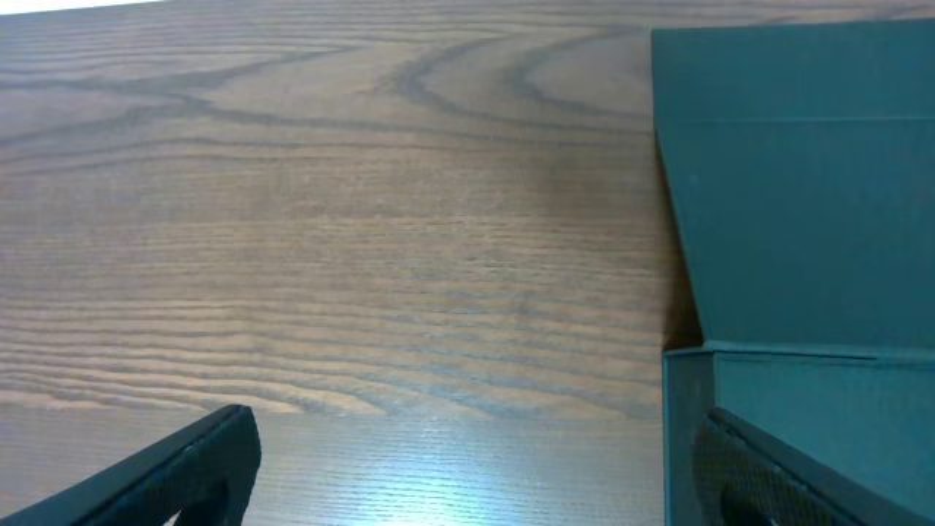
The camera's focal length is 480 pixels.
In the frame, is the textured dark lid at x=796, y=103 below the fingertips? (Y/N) N.
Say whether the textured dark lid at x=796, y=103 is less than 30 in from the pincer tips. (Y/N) Y.
